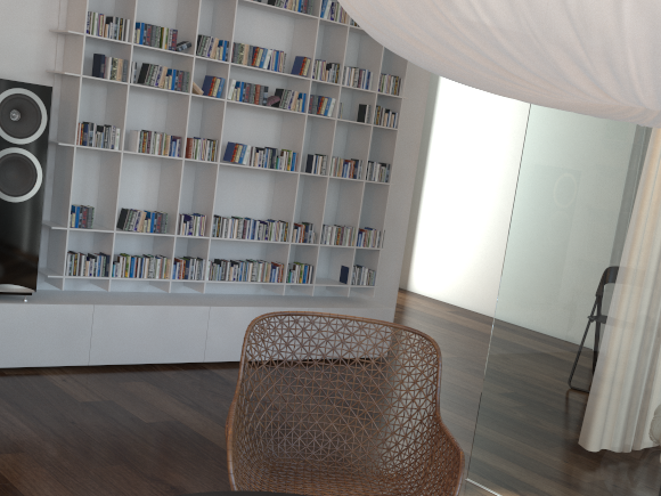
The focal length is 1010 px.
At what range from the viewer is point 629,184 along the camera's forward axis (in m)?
3.53

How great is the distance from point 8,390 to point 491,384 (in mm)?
2137

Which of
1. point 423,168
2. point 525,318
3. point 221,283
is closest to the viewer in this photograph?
point 525,318

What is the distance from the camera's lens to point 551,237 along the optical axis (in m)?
3.80

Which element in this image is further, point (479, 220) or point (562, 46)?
point (479, 220)

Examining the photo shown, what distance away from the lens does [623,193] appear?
11.6 feet

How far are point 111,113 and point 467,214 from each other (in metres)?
4.29

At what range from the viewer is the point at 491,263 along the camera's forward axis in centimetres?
858

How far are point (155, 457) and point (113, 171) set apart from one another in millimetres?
1803

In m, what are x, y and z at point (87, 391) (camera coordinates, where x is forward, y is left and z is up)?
(4.68, 1.11, -0.66)

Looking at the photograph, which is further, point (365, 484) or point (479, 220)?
point (479, 220)

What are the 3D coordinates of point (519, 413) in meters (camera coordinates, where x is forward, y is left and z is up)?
(3.88, -0.74, -0.65)

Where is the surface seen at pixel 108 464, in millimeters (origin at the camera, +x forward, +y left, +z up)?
(3760, 820, -804)

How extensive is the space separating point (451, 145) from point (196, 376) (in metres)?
4.52

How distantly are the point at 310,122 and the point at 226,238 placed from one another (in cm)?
94

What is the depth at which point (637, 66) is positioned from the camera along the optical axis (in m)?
1.58

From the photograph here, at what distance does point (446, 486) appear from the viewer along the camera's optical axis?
2999 mm

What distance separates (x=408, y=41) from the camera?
6.27 feet

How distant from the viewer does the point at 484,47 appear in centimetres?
173

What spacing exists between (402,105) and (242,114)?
3.79 ft

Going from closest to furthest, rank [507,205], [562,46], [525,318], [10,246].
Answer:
[562,46] < [525,318] < [10,246] < [507,205]

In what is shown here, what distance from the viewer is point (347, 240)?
6065 millimetres

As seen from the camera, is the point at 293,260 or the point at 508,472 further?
the point at 293,260
